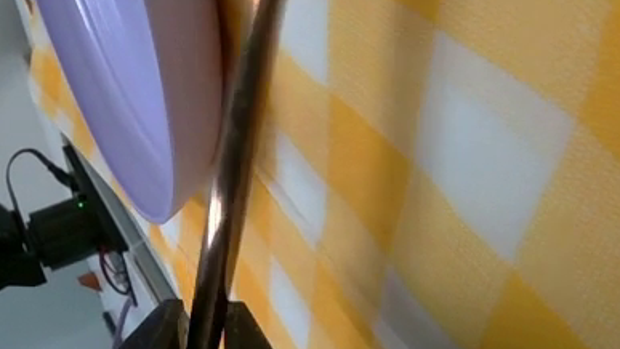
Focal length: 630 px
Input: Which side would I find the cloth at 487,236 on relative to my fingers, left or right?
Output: right
